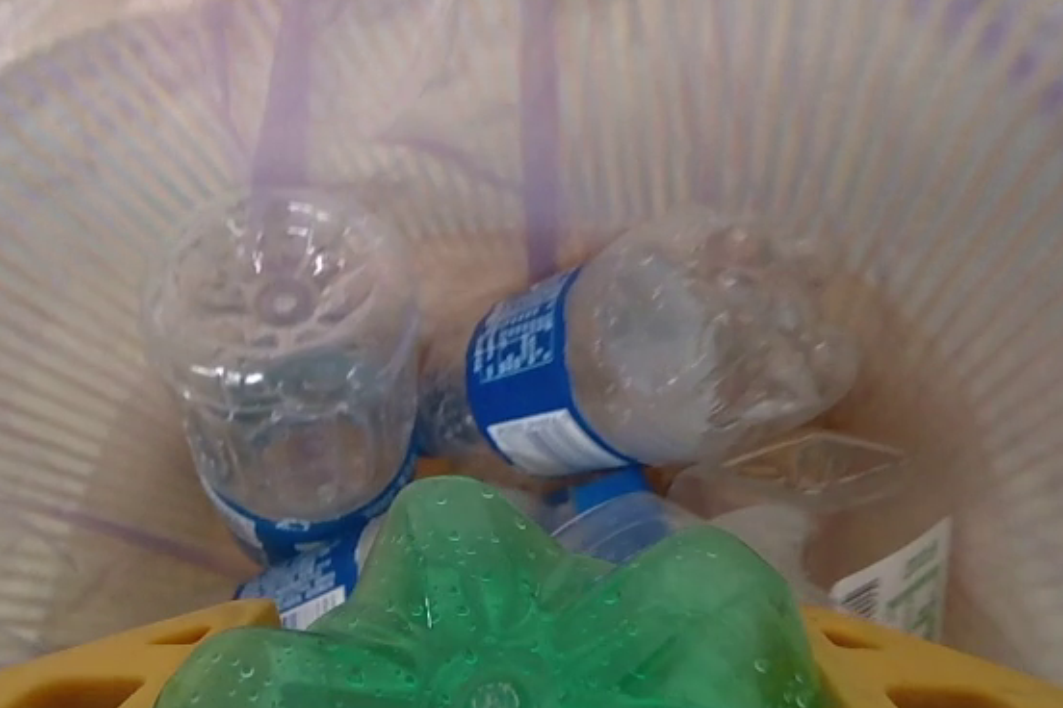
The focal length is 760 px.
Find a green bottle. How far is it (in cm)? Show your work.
Location: (503, 680)
Edges: (193, 653), (809, 653)
Apparent span = 809 - 193 = 616 px
Real span: about 5.6 cm
Depth = focal length * real span / apparent span = 760 * 5.6 / 616 = 6.9 cm
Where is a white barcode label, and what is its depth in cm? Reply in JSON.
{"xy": [545, 443], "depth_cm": 19.4}
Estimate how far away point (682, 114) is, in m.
0.16
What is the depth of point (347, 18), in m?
0.14
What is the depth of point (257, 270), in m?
0.17
